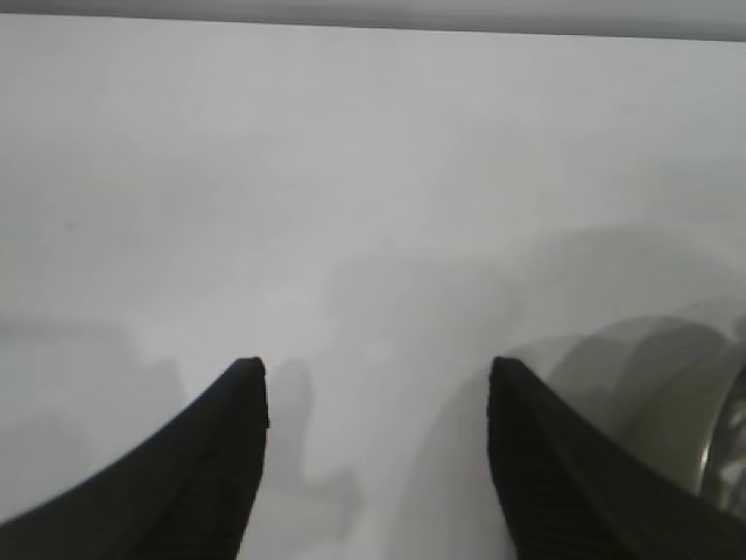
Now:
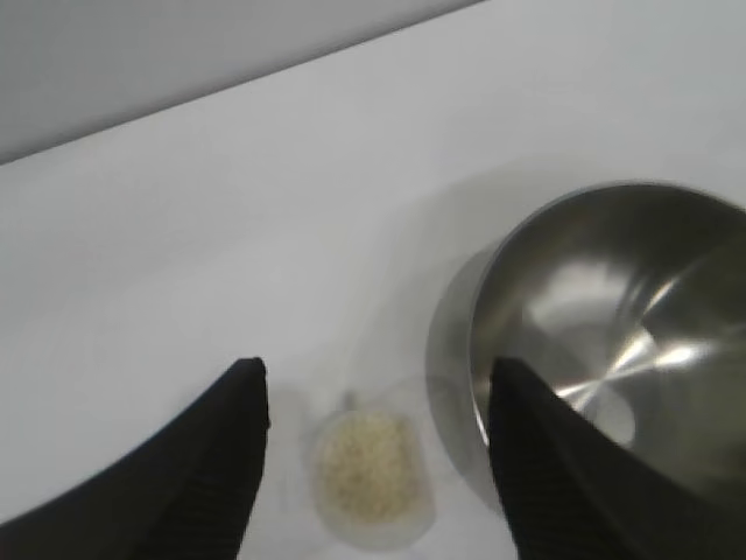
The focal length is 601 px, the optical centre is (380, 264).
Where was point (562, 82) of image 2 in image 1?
[567, 188]
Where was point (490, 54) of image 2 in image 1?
[488, 119]
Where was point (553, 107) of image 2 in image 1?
[551, 218]
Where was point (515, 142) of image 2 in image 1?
[497, 253]
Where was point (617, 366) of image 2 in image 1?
out of view
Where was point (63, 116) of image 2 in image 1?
out of view
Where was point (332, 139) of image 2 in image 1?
[237, 167]
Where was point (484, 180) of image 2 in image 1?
[446, 297]
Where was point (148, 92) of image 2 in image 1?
out of view
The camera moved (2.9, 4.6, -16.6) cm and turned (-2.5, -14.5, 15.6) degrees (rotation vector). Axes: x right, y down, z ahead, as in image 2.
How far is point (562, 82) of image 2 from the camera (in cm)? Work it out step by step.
Match in image 1: (567, 188)
Lens distortion: small
Corrected for the turn = (567, 188) rotated by (2.5, 14.5, -15.6) degrees = (716, 75)
Disparity in x = 716 - 562 = 154 px
Pixels from centre = 716 - 380 = 336 px
Depth = (focal length · move right - pixels from centre · move ahead) / disparity = (601 · 2.9 - 336 · (-16.6)) / 154 = (1742.9 - (-5577.6)) / 154 = 7320.5 / 154 = 47.5 cm
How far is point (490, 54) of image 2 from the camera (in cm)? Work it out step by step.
Match in image 1: (488, 119)
Lens distortion: small
Corrected for the turn = (488, 119) rotated by (2.5, 14.5, -15.6) degrees = (604, 32)
Disparity in x = 604 - 490 = 114 px
Pixels from centre = 604 - 380 = 224 px
Depth = (focal length · move right - pixels from centre · move ahead) / disparity = (601 · 2.9 - 224 · (-16.6)) / 114 = (1742.9 - (-3718.4)) / 114 = 5461.3 / 114 = 47.9 cm
